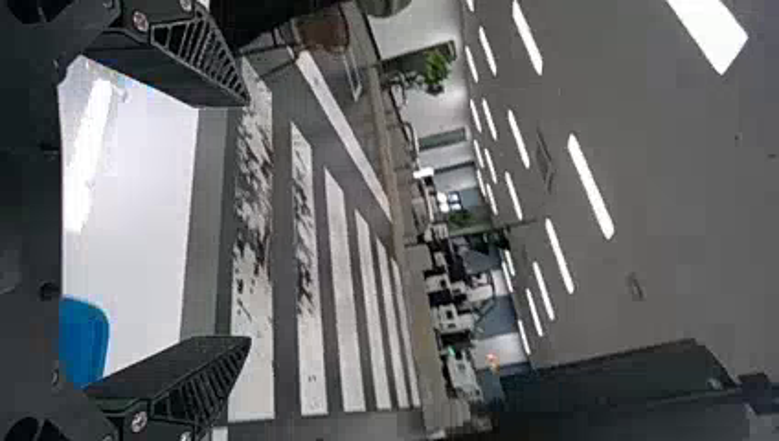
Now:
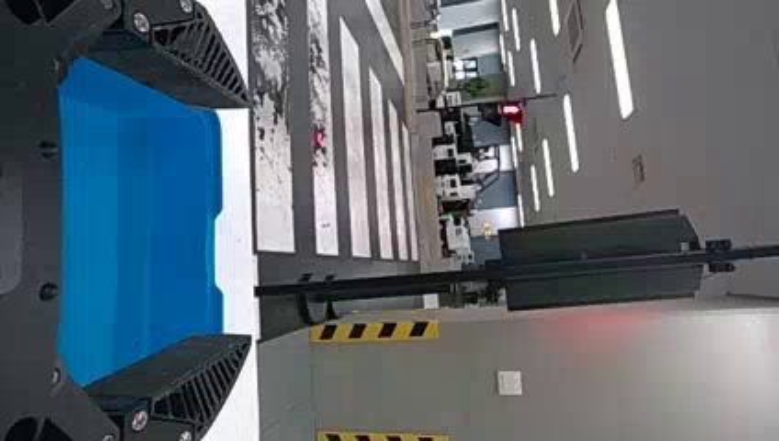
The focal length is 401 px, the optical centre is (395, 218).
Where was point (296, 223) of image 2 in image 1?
[277, 381]
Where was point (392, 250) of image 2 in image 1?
[390, 398]
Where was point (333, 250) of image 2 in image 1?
[321, 408]
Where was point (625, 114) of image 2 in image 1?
[608, 235]
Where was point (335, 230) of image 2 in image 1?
[323, 383]
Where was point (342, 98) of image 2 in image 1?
[328, 241]
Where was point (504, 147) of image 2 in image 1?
[496, 273]
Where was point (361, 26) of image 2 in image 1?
[345, 174]
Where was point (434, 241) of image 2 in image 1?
[437, 381]
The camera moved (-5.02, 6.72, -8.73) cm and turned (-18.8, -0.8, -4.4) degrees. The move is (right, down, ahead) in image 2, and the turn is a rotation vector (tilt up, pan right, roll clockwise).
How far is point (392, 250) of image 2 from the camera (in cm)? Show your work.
In image 1: (390, 398)
Lens distortion: small
Without the rotation = (390, 398) rotated by (18.8, 0.8, 4.4) degrees = (388, 255)
Disparity in y = 255 - 250 = 5 px, too small to triangulate
Estimated depth: about 478.5 cm
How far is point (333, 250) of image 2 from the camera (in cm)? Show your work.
In image 1: (321, 408)
Lens distortion: small
Without the rotation = (321, 408) rotated by (18.8, 0.8, 4.4) degrees = (325, 259)
Disparity in y = 259 - 250 = 9 px, too small to triangulate
Estimated depth: about 297.9 cm
